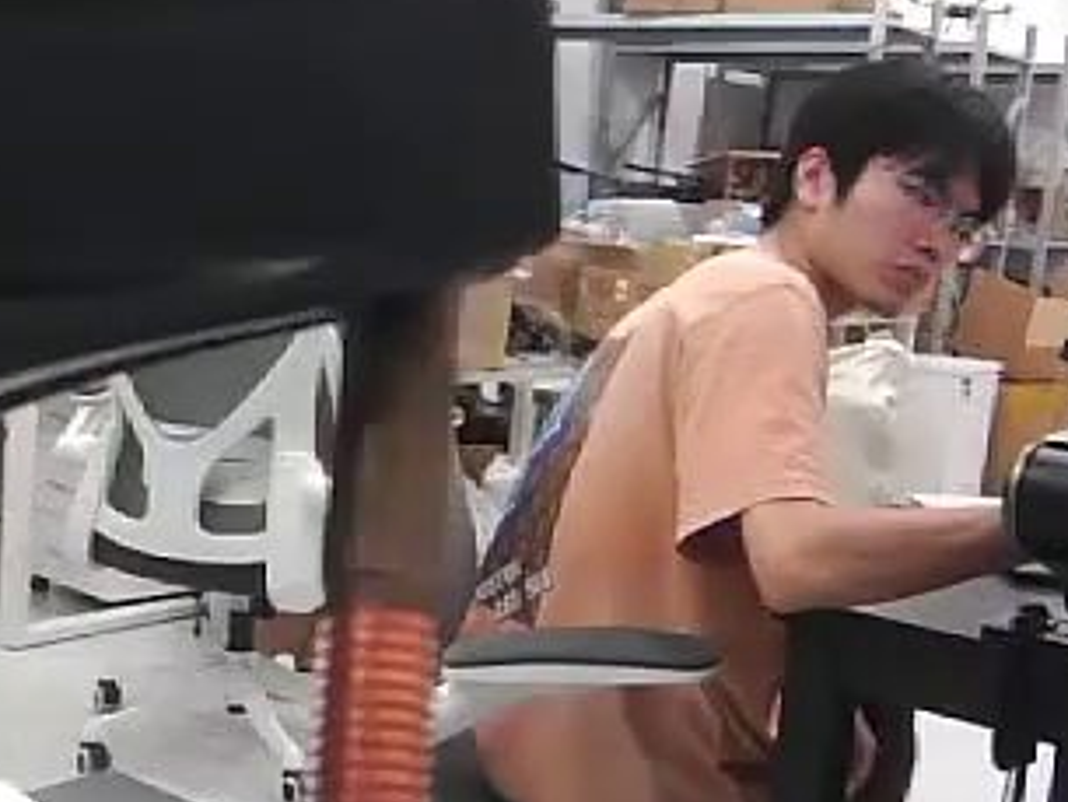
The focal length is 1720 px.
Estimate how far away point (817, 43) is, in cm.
521.1
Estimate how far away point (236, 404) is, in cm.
259.7
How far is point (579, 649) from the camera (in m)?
1.471
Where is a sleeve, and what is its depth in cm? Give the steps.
Pixel: (751, 362)
Opposite edges: (674, 418), (824, 410)
Span in pixels = √((824 − 674)² + (418 − 410)²) = 150 px
Actual span ≈ 12.7 cm
Depth = focal length × actual span ÷ span in pixels = 1720 × 12.7 ÷ 150 = 145.6 cm
